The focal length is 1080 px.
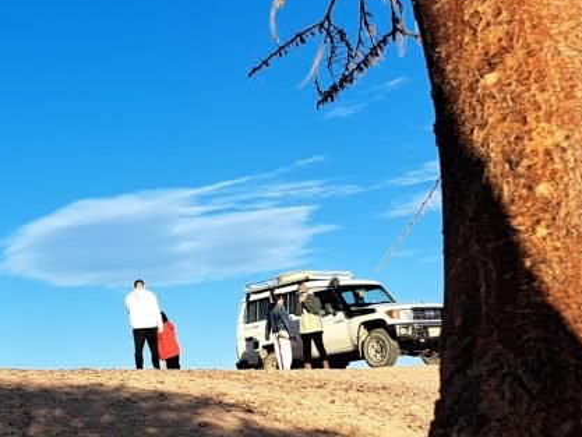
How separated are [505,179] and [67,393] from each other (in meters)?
9.55

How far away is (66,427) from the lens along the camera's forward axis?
1108cm

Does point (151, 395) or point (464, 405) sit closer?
point (464, 405)

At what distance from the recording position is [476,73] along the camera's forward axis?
3.69m

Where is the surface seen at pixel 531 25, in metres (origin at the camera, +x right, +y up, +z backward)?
(0.78, 0.63, -3.66)

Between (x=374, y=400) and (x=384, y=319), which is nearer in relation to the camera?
(x=374, y=400)

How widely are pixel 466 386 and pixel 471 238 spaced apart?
1.62 feet

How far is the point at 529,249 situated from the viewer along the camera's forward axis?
3517mm

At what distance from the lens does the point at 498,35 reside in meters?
3.68

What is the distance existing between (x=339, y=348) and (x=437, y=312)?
2054 millimetres

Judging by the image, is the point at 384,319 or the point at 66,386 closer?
the point at 66,386

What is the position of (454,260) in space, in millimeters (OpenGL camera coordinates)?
(550, -142, -3749)

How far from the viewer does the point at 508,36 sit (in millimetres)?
3665

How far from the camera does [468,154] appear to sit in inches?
146

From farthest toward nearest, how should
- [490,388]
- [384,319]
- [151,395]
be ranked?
[384,319] > [151,395] > [490,388]

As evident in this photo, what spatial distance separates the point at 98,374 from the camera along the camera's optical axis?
551 inches

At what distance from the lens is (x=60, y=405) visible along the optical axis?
11753 millimetres

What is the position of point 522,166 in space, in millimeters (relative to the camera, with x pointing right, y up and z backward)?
(740, 166, -3573)

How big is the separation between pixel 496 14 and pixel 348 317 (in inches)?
712

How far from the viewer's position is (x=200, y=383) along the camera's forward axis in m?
13.7

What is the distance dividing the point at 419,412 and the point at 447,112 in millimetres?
10410

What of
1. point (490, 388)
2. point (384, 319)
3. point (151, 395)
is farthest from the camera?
point (384, 319)

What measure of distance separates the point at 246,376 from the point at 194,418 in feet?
10.5
